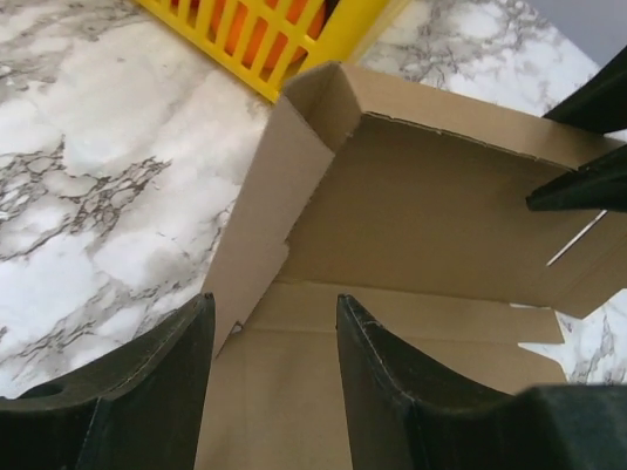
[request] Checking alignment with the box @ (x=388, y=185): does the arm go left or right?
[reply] In this image, the box @ (x=388, y=185) sits on the gripper's right.
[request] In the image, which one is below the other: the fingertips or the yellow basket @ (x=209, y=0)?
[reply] The fingertips appear below the yellow basket @ (x=209, y=0) in the image.
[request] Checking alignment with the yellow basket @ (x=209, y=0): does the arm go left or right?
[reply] In this image, the yellow basket @ (x=209, y=0) sits on the gripper's left.
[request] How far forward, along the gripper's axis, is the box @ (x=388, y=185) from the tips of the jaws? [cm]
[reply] The along-axis distance from the fingertips to the box @ (x=388, y=185) works out to 7.5 centimeters.
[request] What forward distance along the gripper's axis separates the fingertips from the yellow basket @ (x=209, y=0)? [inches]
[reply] The forward offset of the yellow basket @ (x=209, y=0) from the gripper's fingertips along the gripper's axis is 8.1 inches.
